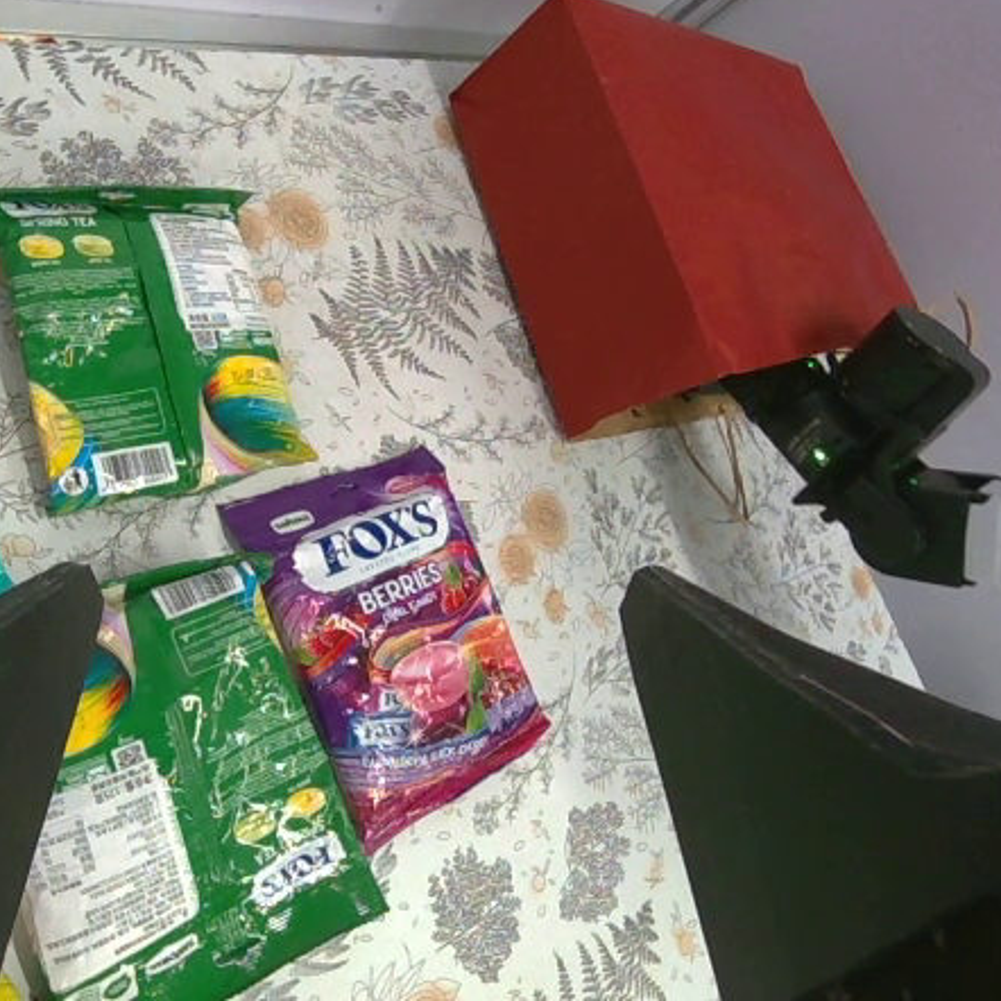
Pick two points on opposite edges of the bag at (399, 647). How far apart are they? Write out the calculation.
Real size ≈ 17.0 cm
Endpoints: (326, 477), (461, 791)
Size in pixels = √((461 - 326)² + (791 - 477)²) = 342 px
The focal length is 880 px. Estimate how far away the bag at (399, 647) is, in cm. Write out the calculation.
Distance = focal length × real size / size in pixels = 880 × 17.0 / 342 = 43.7 cm
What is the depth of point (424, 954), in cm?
41.3
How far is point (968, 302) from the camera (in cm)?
74.8
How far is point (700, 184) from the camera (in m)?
0.566
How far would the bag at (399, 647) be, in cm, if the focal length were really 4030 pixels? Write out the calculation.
Distance = focal length × real size / size in pixels = 4030 × 17.0 / 342 = 200.3 cm
